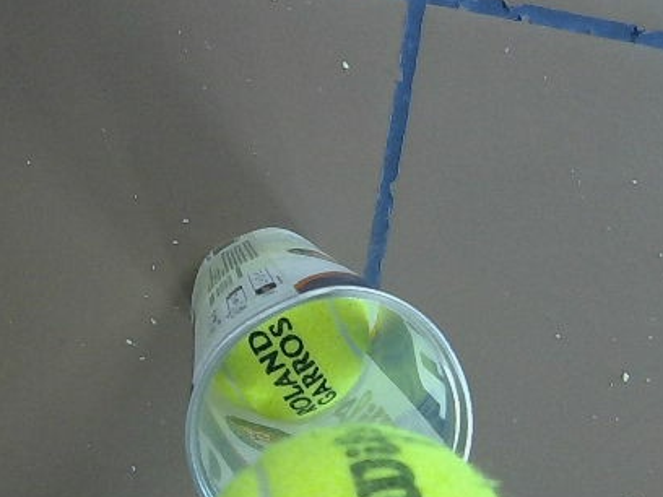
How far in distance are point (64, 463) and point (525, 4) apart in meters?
0.348

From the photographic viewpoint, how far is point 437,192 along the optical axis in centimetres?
41.4

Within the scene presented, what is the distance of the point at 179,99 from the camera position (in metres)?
0.383

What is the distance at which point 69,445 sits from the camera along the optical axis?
0.395 meters

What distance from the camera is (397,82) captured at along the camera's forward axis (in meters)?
0.402

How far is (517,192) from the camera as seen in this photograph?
1.383 ft

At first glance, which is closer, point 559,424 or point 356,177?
point 356,177

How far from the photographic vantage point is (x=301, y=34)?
1.281 feet

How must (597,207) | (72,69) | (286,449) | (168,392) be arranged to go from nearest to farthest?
(286,449) < (72,69) < (168,392) < (597,207)

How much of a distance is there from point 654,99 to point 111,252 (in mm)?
310

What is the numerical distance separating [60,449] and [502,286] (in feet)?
0.839

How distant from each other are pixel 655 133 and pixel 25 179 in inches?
13.51

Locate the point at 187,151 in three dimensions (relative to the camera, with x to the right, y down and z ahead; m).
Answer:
(-0.074, -0.050, 0.387)

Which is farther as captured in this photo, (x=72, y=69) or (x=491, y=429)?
(x=491, y=429)

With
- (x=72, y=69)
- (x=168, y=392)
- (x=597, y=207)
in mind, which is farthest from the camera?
(x=597, y=207)

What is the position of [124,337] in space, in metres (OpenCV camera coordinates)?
(-0.109, 0.047, 0.393)

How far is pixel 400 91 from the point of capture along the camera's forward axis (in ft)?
1.323

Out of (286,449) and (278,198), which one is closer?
(286,449)

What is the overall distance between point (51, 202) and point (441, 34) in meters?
0.221

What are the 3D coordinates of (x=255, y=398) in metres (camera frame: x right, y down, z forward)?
(-0.028, 0.056, 0.280)

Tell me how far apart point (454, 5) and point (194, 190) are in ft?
0.555

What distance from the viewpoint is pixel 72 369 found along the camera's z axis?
0.390 m

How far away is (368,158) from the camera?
404 mm
